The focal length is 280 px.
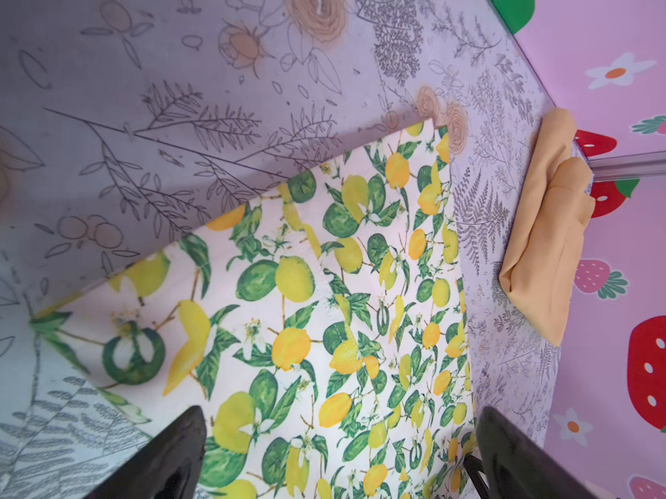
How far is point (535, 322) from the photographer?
0.353 metres

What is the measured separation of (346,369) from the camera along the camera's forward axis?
0.583ft

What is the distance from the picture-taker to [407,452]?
0.710ft

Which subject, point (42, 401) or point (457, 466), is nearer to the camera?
point (42, 401)

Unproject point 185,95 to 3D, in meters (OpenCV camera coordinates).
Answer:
(-0.064, -0.062, 0.127)

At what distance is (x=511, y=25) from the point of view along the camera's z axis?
30.9 cm

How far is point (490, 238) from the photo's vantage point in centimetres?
30.0

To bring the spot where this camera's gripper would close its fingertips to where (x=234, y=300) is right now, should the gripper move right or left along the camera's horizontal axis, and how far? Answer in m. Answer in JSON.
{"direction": "left", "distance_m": 0.050}

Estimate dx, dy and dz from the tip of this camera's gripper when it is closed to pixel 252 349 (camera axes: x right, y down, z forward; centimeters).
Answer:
(-4.3, -0.7, 4.9)

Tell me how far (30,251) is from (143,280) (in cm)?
3.5

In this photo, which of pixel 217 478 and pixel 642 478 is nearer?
pixel 217 478

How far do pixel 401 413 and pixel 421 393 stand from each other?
0.98 inches

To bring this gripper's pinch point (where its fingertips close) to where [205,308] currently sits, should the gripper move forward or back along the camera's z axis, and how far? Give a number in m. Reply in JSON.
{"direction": "forward", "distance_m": 0.036}

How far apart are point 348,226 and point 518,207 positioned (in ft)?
0.876

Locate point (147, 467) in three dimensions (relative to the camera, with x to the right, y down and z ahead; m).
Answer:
(-0.045, 0.050, 0.068)

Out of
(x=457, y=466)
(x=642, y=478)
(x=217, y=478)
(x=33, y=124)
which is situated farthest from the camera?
(x=642, y=478)

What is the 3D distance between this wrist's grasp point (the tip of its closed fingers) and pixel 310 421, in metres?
0.087

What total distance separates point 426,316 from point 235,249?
15.6 cm

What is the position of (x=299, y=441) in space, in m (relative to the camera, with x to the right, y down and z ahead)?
(-0.019, 0.106, 0.162)

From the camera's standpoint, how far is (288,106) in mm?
154

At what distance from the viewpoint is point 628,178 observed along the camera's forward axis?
19.92 inches

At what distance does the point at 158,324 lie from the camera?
0.117 meters

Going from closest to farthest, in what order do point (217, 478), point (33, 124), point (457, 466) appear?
1. point (33, 124)
2. point (217, 478)
3. point (457, 466)

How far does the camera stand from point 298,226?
0.497 feet

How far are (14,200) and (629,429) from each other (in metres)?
0.779

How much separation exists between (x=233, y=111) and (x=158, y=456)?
13.0 cm

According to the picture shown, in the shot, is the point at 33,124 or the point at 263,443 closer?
the point at 33,124
